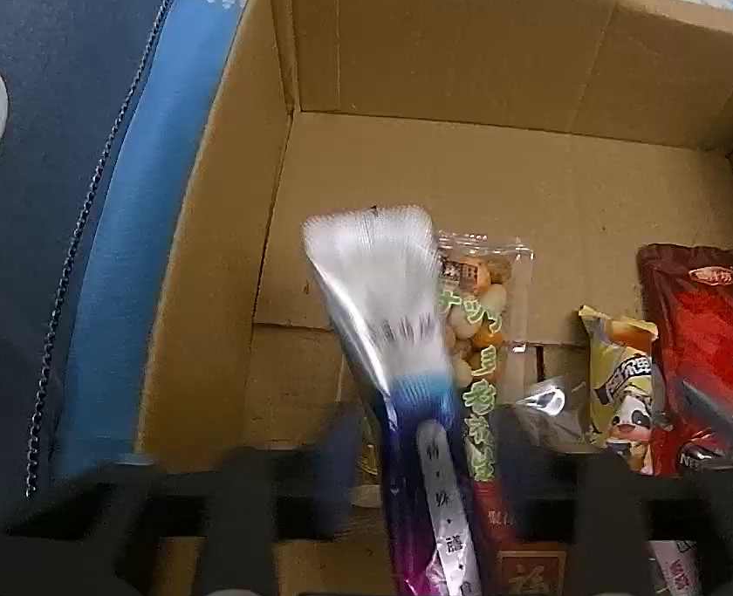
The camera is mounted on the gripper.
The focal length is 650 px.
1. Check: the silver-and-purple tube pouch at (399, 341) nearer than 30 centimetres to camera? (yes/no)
yes
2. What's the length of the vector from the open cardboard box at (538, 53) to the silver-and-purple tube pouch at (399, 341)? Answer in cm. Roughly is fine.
21 centimetres
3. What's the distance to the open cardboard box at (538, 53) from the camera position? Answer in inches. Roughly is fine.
12 inches
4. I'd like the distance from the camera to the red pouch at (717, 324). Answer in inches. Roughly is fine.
11 inches
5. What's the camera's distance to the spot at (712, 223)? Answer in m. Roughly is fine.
0.32 metres
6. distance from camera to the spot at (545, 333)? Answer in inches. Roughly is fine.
12 inches
